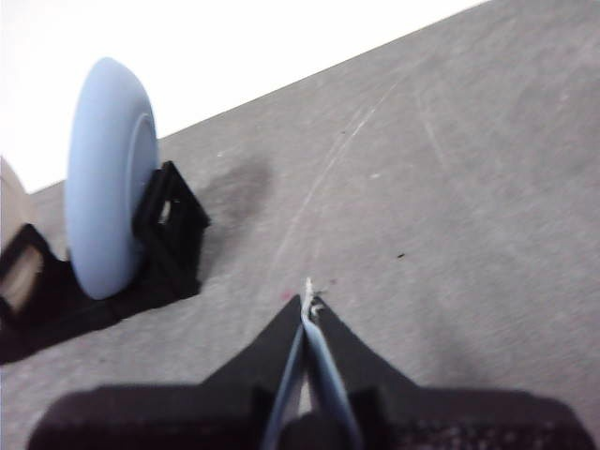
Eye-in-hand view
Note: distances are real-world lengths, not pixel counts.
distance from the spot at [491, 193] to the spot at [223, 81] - 539 millimetres.
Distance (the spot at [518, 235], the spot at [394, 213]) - 97 millimetres.
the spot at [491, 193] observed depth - 323 millimetres.
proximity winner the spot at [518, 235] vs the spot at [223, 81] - The spot at [518, 235].
